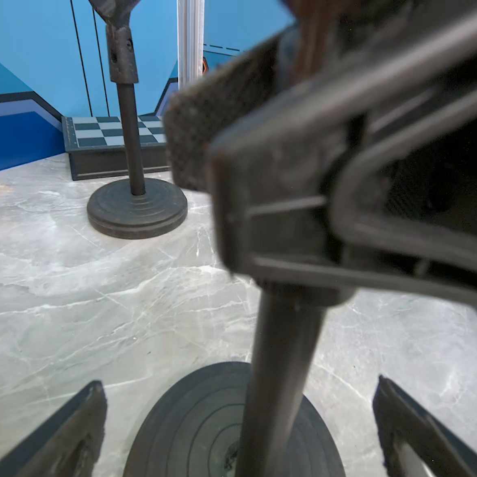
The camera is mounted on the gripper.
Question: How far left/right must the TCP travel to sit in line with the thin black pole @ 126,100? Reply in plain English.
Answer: For the thin black pole @ 126,100: 0.113 m to the left.

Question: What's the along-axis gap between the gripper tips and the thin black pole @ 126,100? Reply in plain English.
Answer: 0.234 m forward.

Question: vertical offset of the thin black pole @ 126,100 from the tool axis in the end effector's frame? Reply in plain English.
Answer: Move 0.081 m up.

